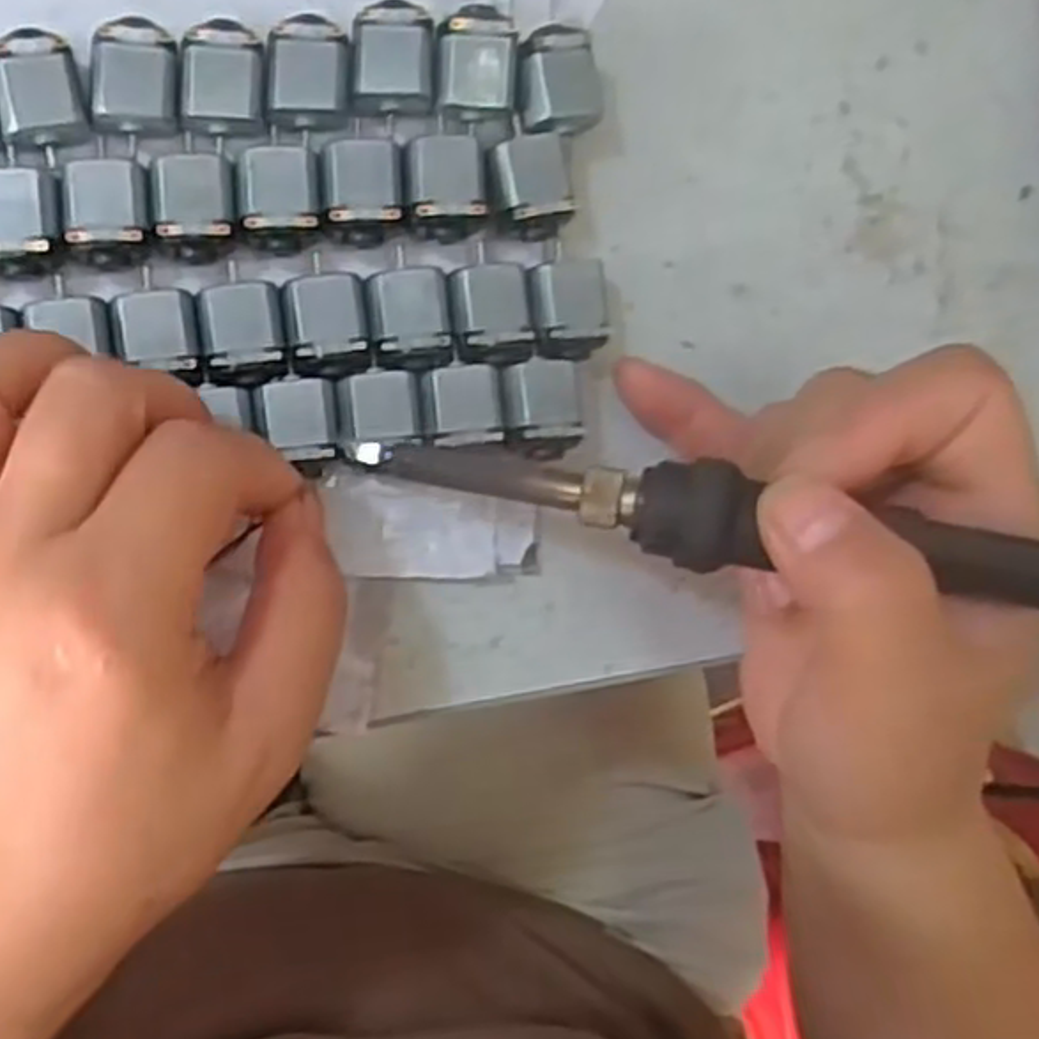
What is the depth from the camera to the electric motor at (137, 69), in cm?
26.4
